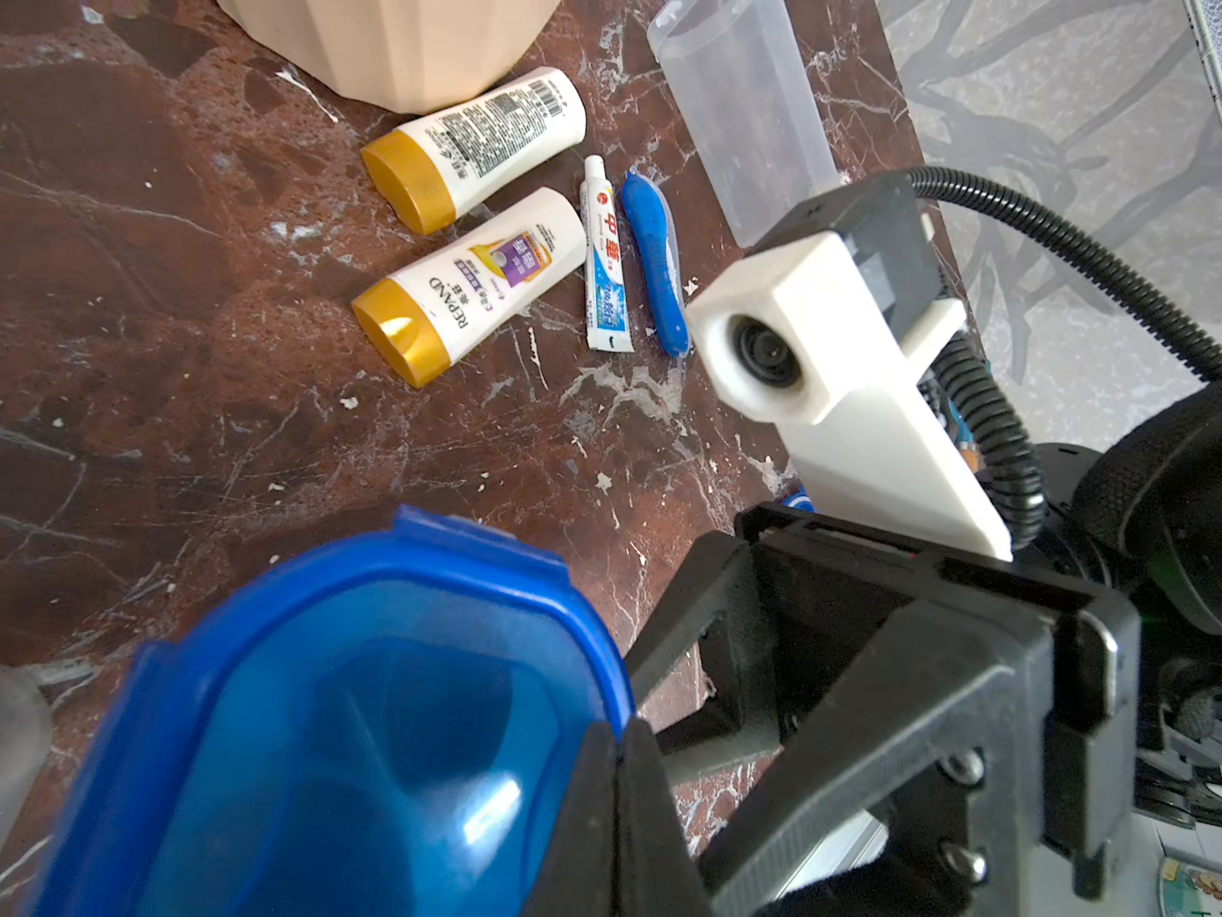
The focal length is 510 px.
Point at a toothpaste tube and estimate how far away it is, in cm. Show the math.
Location: (607, 322)
Edge pixels: (588, 158), (611, 350)
Apparent size = √((611 − 588)² + (350 − 158)²) = 193 px
True size ≈ 10.6 cm
Depth = focal length × true size ÷ apparent size = 510 × 10.6 ÷ 193 = 28.0 cm
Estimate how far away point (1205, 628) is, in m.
0.13
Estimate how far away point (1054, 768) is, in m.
0.10
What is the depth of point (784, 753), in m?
0.10
